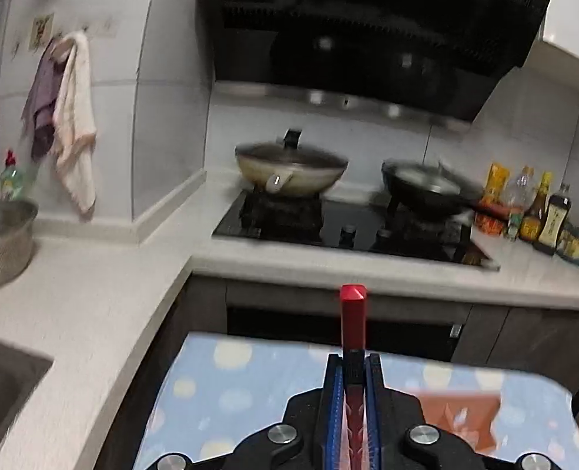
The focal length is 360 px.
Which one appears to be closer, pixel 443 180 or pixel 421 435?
pixel 421 435

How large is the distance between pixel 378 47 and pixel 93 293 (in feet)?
3.182

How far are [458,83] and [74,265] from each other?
1158 millimetres

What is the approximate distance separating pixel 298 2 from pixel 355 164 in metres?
0.633

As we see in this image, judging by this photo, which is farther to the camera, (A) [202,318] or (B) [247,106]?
(B) [247,106]

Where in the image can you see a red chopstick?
[353,318]

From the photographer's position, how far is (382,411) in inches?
3.27

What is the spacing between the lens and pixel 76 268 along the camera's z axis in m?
0.646

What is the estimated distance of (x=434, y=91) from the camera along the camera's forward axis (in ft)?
3.407

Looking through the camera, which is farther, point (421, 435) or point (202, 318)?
point (202, 318)

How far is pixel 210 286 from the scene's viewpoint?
0.794 m

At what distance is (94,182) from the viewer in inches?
28.29

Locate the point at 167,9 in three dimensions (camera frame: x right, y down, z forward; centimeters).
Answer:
(-29.4, -50.5, 66.9)

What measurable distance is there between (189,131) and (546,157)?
1.349m

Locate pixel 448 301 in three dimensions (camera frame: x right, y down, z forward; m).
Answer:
(0.374, 0.156, 0.785)

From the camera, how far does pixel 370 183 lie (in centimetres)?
128.5

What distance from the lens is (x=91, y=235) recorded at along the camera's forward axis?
29.59 inches

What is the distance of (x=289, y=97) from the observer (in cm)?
114.9
